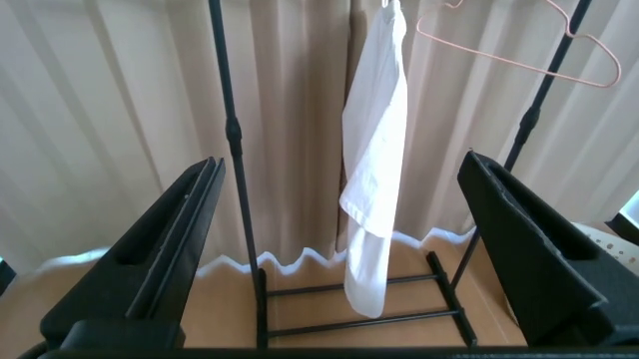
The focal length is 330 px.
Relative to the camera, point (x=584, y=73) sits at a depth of 107.2 cm.
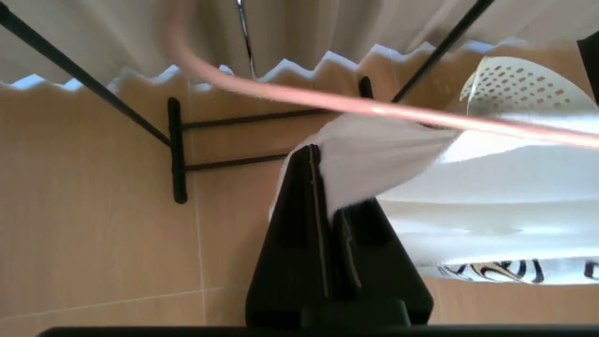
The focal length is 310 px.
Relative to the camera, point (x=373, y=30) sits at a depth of 104.5 cm.
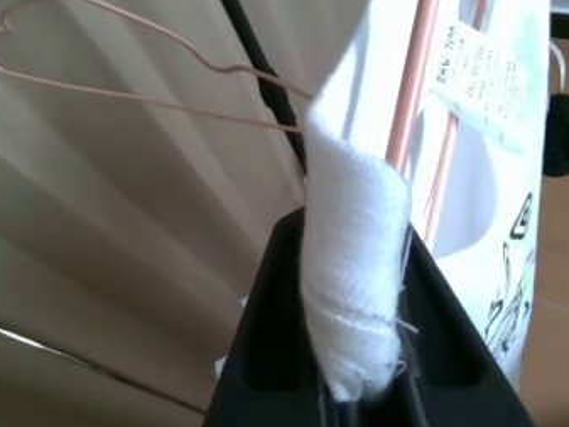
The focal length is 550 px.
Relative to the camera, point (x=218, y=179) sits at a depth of 121.0 cm.
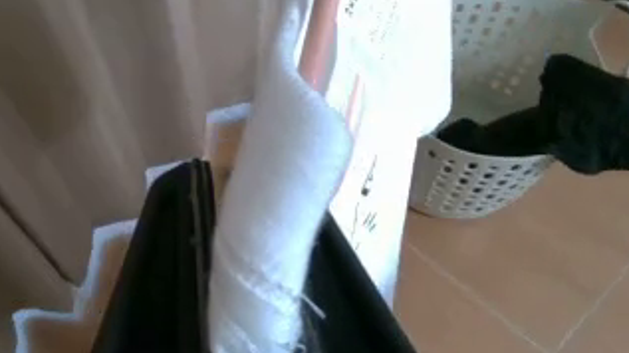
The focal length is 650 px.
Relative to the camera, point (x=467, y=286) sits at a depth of 136.2 cm.
